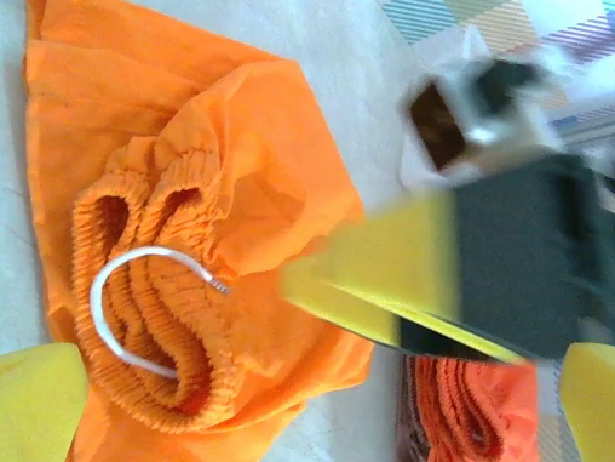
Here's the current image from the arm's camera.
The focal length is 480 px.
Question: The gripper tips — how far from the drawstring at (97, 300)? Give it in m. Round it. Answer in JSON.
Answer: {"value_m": 0.18}

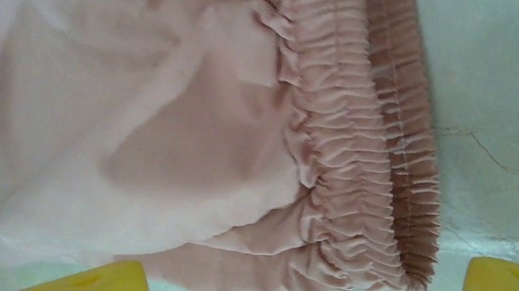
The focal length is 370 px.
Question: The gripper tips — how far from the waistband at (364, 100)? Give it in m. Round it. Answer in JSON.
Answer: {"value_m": 0.05}

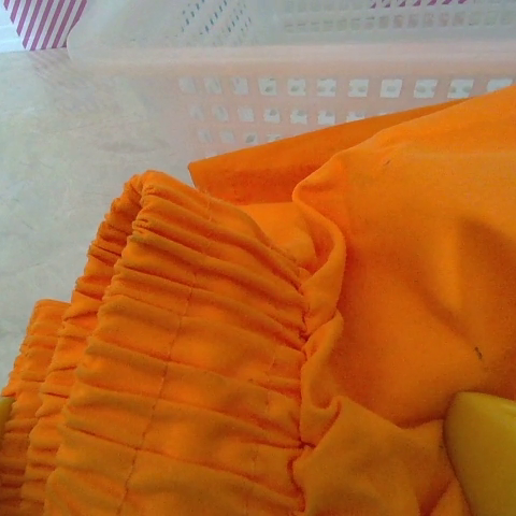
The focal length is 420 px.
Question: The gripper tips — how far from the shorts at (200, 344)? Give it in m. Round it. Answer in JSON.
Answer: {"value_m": 0.03}

